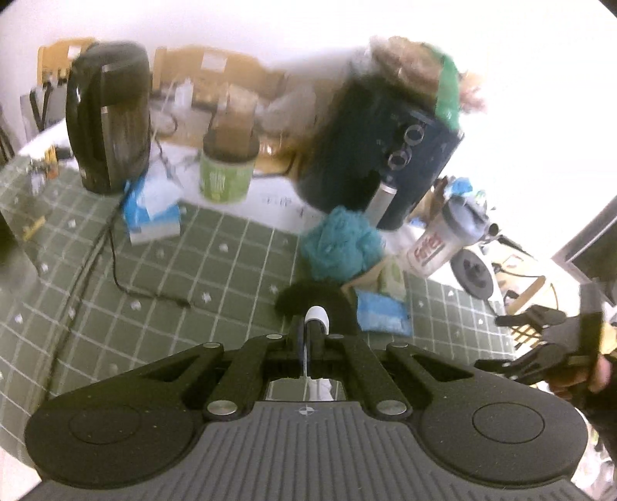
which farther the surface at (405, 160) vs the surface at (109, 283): surface at (405, 160)
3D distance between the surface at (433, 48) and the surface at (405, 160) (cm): 19.1
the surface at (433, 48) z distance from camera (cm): 30.8
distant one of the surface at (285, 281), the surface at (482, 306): surface at (482, 306)
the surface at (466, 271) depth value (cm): 59.8
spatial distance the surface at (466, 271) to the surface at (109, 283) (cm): 70.4
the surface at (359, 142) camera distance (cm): 42.2
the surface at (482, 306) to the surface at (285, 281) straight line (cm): 46.7
